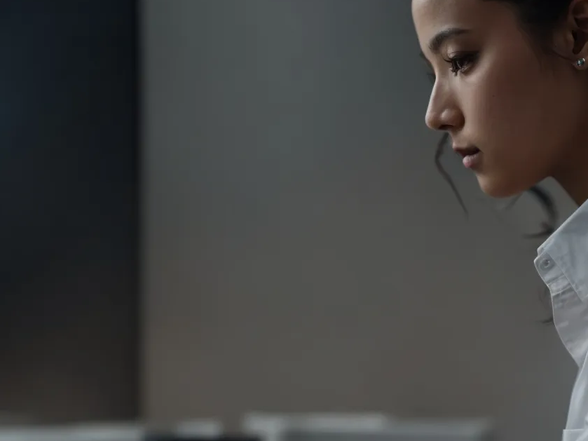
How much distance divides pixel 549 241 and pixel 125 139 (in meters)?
1.20

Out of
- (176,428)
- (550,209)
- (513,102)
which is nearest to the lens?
(513,102)

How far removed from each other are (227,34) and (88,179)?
1.30ft

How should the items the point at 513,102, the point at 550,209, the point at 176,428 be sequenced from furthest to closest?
1. the point at 176,428
2. the point at 550,209
3. the point at 513,102

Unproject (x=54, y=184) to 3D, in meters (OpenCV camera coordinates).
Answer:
(-0.43, -0.07, 2.03)

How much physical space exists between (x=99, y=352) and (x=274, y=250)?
14.8 inches

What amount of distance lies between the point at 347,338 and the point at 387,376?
0.10 m

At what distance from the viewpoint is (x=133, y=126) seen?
6.92 ft

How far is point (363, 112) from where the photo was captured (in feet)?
7.03

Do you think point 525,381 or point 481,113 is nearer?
point 481,113

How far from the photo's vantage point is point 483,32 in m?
1.02

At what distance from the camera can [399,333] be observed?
6.83 feet

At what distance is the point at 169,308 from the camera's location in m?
2.15

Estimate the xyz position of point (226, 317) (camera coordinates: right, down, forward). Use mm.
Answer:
(-129, 184, 2134)

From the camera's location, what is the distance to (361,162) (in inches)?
84.0

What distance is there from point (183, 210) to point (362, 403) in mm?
498

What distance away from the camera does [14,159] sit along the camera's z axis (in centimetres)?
204

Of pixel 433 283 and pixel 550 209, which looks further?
pixel 433 283

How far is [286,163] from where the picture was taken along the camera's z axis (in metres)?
2.16

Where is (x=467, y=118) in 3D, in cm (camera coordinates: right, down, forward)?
(16, -9, 103)

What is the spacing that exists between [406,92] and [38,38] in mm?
683

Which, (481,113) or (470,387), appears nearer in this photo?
(481,113)

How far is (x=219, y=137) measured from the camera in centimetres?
218
